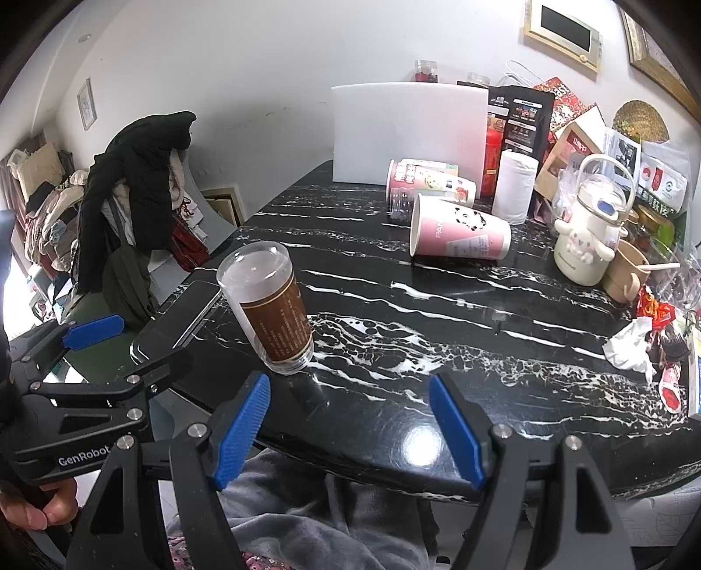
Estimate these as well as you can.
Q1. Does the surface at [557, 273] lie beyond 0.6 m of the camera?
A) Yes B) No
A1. B

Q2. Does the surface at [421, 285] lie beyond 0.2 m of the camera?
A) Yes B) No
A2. A

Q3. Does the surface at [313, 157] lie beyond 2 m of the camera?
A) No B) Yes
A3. A

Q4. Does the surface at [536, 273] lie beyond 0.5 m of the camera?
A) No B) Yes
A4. A

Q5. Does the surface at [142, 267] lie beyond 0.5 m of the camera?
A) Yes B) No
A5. A

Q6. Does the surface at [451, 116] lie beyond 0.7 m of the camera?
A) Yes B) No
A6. B

